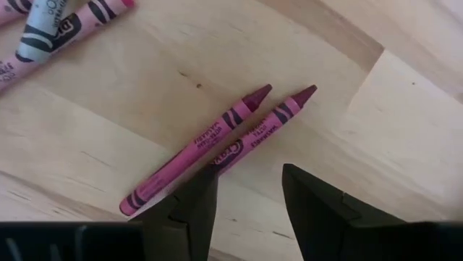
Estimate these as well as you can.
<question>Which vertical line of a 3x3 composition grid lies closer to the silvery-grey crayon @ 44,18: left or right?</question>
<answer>left</answer>
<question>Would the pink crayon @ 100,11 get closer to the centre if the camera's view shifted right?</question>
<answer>no</answer>
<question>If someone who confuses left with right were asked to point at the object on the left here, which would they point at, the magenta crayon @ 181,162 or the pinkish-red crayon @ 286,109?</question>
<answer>the pinkish-red crayon</answer>
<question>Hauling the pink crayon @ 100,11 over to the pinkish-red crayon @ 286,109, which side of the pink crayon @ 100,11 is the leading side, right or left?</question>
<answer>right</answer>
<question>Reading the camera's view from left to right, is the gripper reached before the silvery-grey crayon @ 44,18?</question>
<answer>no</answer>
